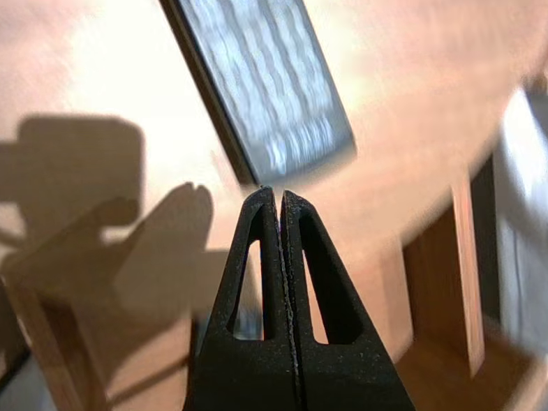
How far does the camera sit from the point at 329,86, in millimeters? Depth: 186 mm.
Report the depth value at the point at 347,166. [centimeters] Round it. Somewhere near 20 cm.
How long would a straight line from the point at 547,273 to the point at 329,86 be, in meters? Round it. It's about 0.48 m.
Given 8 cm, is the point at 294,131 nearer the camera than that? No.
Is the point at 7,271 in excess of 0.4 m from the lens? No.
